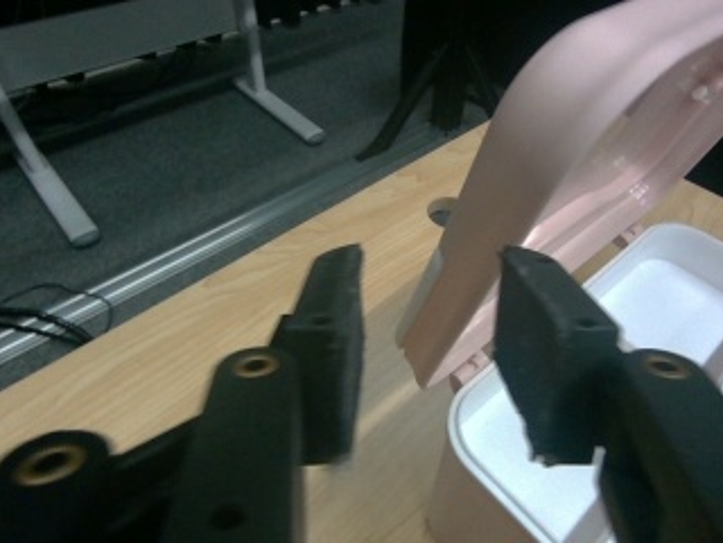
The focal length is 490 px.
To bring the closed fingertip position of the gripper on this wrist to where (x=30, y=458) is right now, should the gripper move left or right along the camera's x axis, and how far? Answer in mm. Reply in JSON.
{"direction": "left", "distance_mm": 54}

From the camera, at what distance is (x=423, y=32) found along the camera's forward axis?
4.897ft

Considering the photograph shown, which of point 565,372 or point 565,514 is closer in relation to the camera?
point 565,372

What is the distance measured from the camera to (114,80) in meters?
1.899

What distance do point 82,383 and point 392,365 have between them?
0.225 m

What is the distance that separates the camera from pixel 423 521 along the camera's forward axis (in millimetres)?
300

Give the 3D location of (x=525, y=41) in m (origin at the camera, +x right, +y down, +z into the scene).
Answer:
(0.465, -0.649, 1.361)

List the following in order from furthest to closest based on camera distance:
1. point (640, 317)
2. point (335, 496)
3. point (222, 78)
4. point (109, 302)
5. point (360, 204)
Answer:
point (222, 78) > point (109, 302) > point (360, 204) > point (335, 496) > point (640, 317)

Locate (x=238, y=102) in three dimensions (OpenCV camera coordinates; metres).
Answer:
(-0.450, -0.619, 1.827)

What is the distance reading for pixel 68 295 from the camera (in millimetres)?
1202

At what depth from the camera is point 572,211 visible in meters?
0.251

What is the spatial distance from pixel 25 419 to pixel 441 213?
1.278 ft

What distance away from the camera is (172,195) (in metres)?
1.459

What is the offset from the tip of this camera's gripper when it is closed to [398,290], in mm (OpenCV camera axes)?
(17, 9, 314)

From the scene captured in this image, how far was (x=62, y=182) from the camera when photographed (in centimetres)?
143.4

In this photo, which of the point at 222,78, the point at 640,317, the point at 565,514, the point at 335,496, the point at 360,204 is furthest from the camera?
the point at 222,78

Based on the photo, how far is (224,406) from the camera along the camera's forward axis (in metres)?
0.064

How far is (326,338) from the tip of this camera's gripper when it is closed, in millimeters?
43

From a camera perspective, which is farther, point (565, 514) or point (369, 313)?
point (369, 313)

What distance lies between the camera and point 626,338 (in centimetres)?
26.3

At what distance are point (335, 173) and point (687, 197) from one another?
114.2 cm

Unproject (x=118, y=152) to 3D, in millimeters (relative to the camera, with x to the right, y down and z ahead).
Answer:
(-772, -378, 1599)

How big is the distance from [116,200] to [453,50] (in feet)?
3.580

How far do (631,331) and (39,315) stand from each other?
48.63 inches

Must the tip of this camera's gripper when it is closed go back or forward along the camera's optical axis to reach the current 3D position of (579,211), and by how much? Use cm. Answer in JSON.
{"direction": "forward", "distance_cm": 14.2}

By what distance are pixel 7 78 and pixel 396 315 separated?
147.2 cm
